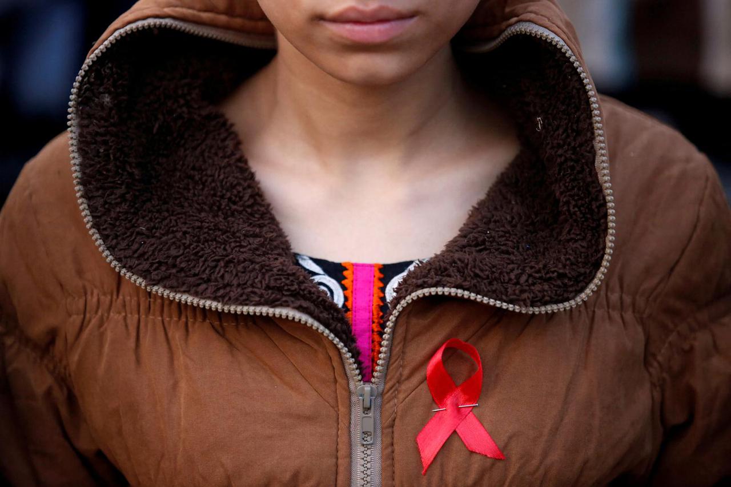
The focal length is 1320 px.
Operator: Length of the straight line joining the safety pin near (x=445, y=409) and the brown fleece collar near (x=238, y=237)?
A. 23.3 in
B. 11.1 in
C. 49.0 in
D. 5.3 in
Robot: D
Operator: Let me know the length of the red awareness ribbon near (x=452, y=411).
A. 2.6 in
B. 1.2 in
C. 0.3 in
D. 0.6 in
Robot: A
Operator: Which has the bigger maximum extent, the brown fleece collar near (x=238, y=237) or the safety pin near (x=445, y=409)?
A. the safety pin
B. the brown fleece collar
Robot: B
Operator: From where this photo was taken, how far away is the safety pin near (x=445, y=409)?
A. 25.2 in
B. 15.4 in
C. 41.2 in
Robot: A
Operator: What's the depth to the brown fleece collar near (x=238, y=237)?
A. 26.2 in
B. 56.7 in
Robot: A
